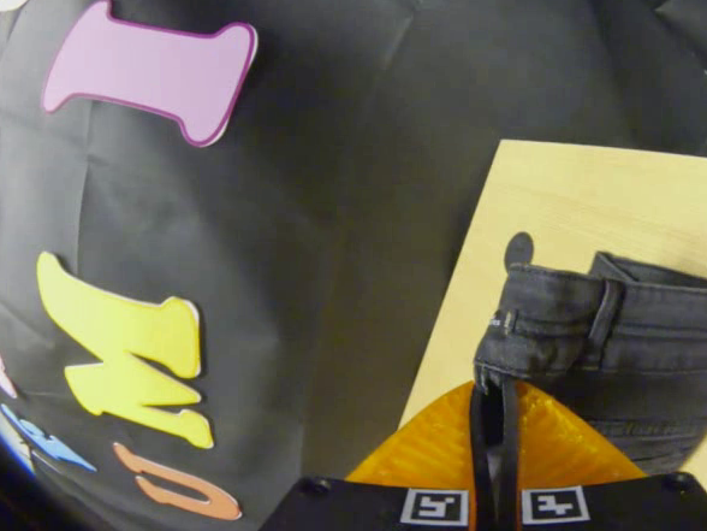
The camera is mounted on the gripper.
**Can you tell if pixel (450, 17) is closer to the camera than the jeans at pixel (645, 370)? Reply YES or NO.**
NO

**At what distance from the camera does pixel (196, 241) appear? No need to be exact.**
454 millimetres

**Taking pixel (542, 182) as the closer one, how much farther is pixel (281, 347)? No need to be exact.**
137 millimetres

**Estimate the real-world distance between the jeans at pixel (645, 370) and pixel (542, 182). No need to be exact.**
309 millimetres

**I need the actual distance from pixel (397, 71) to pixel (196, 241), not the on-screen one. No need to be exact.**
348 millimetres

